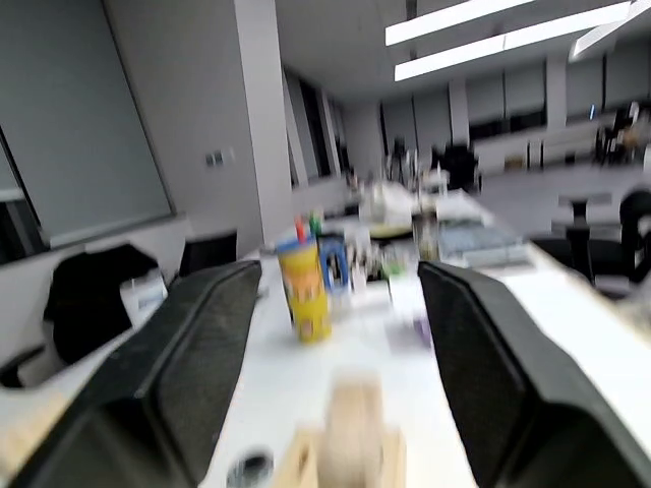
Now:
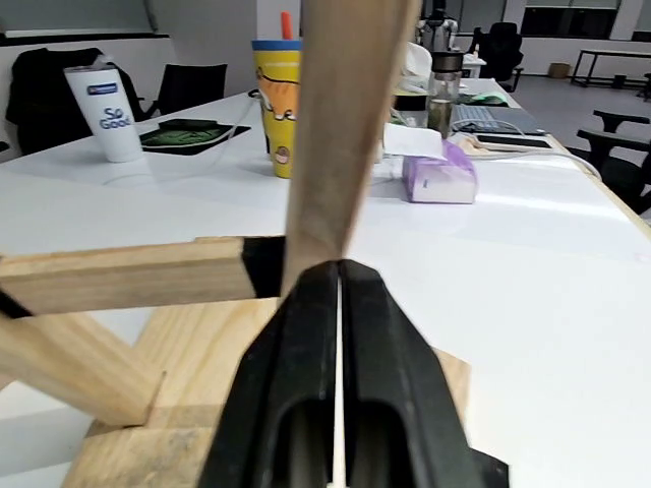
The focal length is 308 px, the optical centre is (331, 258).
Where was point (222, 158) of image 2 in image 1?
[252, 334]
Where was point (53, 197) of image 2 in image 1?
hidden
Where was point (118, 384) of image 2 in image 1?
out of view
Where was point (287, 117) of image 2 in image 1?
[308, 298]
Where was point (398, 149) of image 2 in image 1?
[408, 310]
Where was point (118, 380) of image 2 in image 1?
out of view
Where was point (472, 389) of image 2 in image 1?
out of view
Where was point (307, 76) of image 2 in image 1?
moved
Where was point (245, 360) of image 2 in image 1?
on the gripper
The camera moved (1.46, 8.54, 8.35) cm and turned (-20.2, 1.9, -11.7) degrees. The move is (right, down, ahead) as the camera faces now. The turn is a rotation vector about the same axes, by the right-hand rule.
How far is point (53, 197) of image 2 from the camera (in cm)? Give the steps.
Match in image 1: hidden, so can't triangulate
Depth by eye ~ 49.5 cm
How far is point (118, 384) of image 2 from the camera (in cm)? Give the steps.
Match in image 1: out of view, so can't triangulate
Depth by eye ~ 16.5 cm
